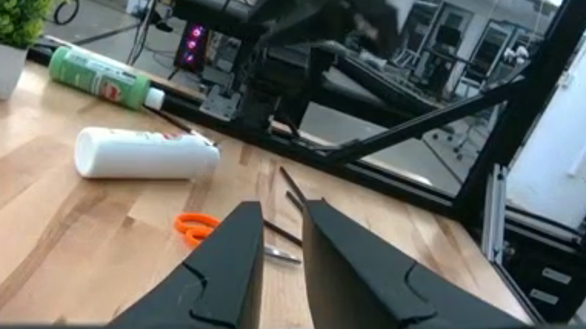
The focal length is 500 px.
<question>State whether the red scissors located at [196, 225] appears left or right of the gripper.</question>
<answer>Left</answer>
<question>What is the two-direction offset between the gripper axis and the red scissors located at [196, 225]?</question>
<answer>Left 5.3 cm, down 19.2 cm</answer>
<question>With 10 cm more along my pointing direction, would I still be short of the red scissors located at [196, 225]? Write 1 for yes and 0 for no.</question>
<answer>1</answer>
